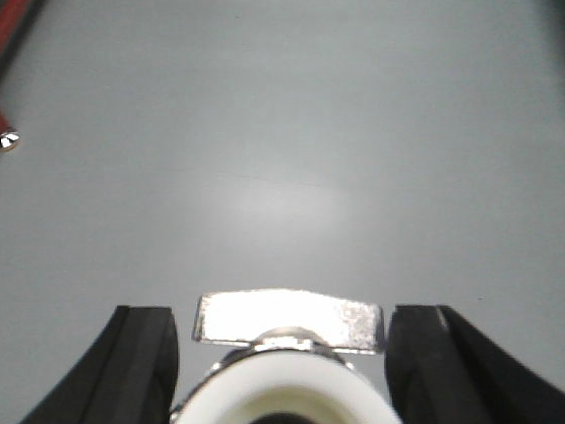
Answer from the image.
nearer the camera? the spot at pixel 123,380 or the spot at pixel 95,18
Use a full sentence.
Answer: Looking at the spot at pixel 123,380 and the spot at pixel 95,18, what sits nearer the lens is the spot at pixel 123,380.
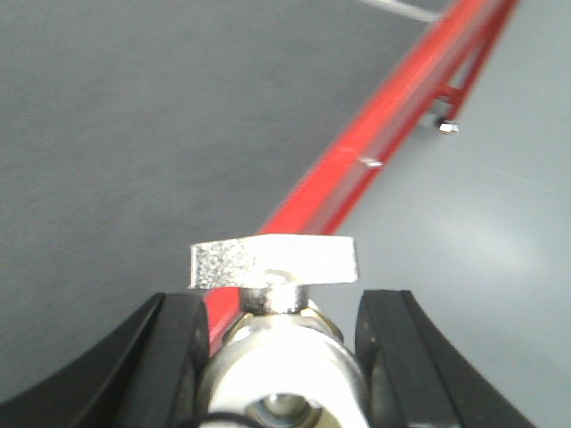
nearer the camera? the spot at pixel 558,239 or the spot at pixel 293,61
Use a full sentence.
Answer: Looking at the spot at pixel 558,239 and the spot at pixel 293,61, what sits nearer the lens is the spot at pixel 293,61.
